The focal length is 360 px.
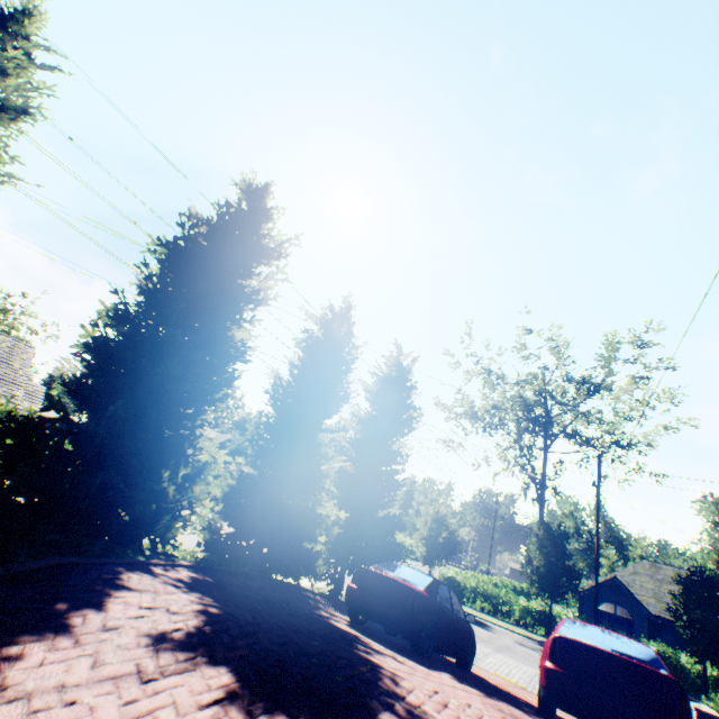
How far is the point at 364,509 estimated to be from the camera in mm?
16219

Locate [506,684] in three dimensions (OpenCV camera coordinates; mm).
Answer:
(4183, 9280, 10258)

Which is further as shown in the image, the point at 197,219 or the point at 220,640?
the point at 197,219

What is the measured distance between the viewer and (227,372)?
934 cm

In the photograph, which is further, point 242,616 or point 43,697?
point 242,616

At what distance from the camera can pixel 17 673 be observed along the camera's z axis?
2553mm

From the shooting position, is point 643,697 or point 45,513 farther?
point 45,513

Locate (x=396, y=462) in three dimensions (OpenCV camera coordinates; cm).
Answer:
(175, 492, 1720)

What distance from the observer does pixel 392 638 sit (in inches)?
338

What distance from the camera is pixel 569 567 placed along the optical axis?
23391 mm

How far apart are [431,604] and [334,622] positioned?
2161 millimetres

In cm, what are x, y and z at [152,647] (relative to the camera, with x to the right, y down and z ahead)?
(-200, 278, 347)

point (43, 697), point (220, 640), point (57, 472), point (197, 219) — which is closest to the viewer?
point (43, 697)

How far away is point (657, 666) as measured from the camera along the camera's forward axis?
18.0 feet

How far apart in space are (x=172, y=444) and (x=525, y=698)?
10.2 m

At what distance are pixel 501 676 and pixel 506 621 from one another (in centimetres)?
1520

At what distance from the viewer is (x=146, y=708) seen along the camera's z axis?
2.61 metres

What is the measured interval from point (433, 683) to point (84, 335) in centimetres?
983

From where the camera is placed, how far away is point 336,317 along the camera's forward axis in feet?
48.8

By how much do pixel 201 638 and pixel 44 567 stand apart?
226 cm

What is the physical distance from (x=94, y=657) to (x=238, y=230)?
30.5 ft

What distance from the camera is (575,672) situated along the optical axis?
17.7ft

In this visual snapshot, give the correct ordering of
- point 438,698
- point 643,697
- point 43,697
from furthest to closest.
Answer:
1. point 643,697
2. point 438,698
3. point 43,697
